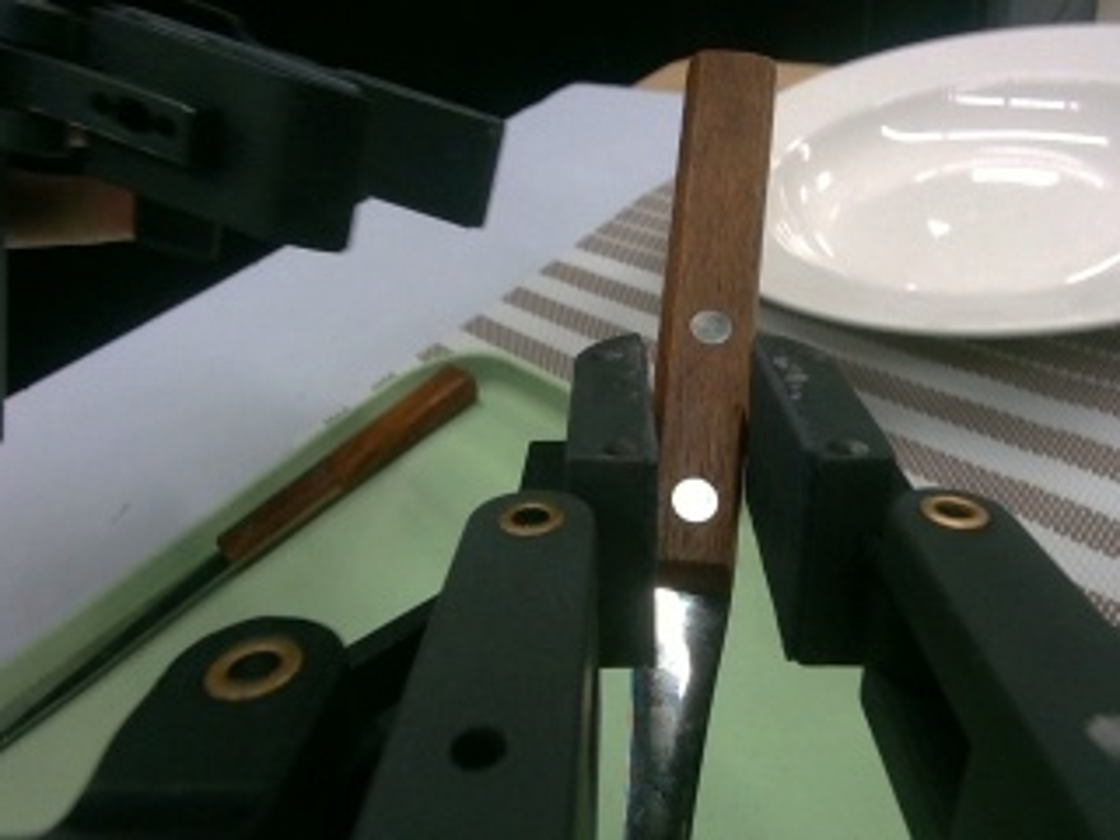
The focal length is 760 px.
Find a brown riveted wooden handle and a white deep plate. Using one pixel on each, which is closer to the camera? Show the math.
Brown riveted wooden handle: pixel (708, 309), depth ~ 10.1 cm
White deep plate: pixel (1048, 180), depth ~ 28.7 cm
Comparison: 10.1 < 28.7
Closer: brown riveted wooden handle
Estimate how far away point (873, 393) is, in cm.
23.8
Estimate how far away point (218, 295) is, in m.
0.404
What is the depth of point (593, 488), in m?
0.077
